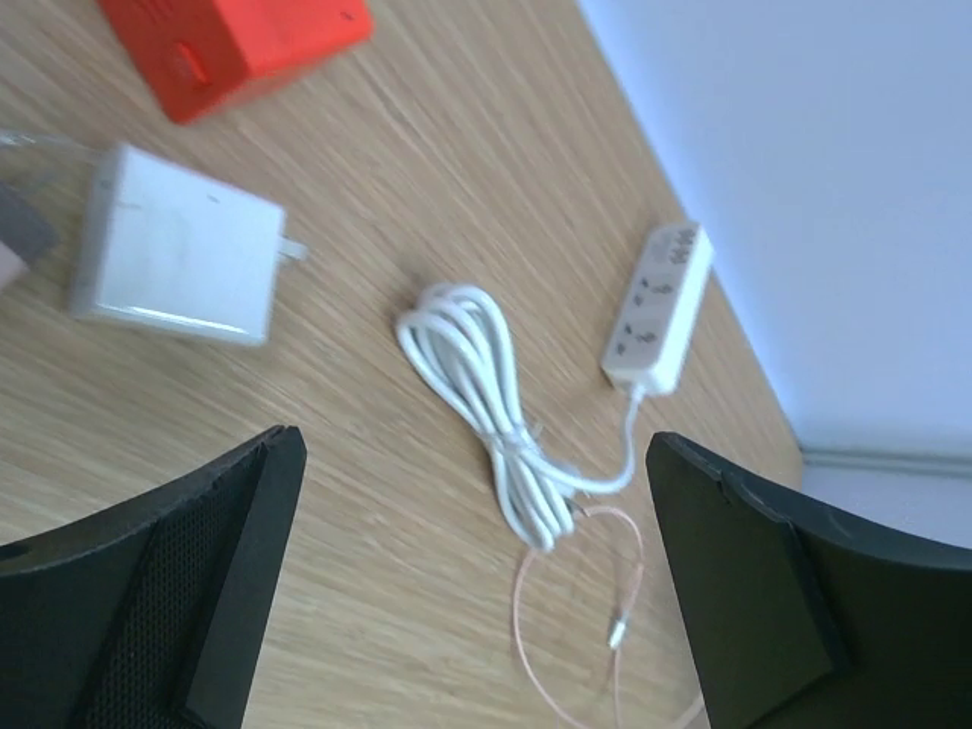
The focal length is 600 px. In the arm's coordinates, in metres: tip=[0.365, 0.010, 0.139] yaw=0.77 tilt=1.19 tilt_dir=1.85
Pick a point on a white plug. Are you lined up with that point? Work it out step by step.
White plug: pixel (649, 340)
Spot straight below the gripper: (225, 431)
Error right in the picture ~ 0.297 m
Error up in the picture ~ 0.061 m
Picture right, in the arm's axes = (cos(yaw), sin(yaw)) = (cos(0.77), sin(0.77)) = (0.718, 0.696)
Picture up, in the arm's axes = (-sin(yaw), cos(yaw)) = (-0.696, 0.718)
Move = error right * picture right + error up * picture up = 0.297 * (0.718, 0.696) + 0.061 * (-0.696, 0.718) = (0.171, 0.251) m
Goal = tip + move = (0.365, 0.010) + (0.171, 0.251) = (0.536, 0.261) m
Length of the move = sqrt(0.171**2 + 0.251**2) = 0.304 m
Lined up (within 0.02 m)? 0.304 >= 0.02, so no
